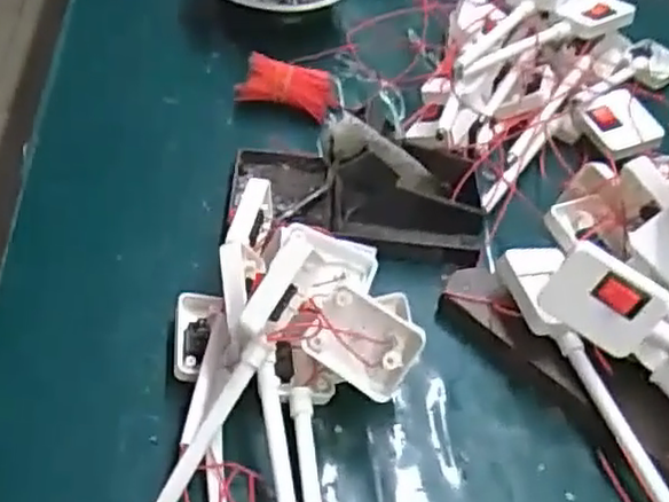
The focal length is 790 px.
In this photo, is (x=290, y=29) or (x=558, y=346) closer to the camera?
(x=558, y=346)

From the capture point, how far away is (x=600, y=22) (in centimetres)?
56.6

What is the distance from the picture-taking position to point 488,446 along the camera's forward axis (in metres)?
0.41

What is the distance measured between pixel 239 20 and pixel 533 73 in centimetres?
21.5

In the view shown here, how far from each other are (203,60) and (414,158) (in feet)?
0.73

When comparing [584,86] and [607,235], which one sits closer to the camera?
[607,235]

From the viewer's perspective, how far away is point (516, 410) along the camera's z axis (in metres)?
0.43

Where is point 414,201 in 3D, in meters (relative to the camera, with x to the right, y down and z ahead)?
(0.043, -0.029, 0.460)

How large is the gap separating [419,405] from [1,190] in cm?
121.1

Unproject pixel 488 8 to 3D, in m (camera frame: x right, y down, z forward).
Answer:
(0.106, -0.170, 0.567)

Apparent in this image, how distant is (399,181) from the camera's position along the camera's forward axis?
45.0 centimetres

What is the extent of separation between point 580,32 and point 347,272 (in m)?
0.28

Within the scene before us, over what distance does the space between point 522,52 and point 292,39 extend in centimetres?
16.5

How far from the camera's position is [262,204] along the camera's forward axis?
0.43 m

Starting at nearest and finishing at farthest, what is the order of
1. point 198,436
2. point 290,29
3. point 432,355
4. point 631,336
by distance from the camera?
point 198,436 → point 631,336 → point 432,355 → point 290,29

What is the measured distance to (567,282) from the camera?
39.5cm

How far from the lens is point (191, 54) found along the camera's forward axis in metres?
0.62

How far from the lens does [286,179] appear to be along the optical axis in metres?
0.52

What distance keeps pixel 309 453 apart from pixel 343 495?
0.079 feet

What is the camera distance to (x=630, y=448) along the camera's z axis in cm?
40.9

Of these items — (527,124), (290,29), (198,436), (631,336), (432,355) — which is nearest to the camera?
(198,436)

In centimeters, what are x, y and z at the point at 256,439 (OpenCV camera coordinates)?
(-3.9, 9.0, 38.3)

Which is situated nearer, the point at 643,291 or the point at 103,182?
the point at 643,291
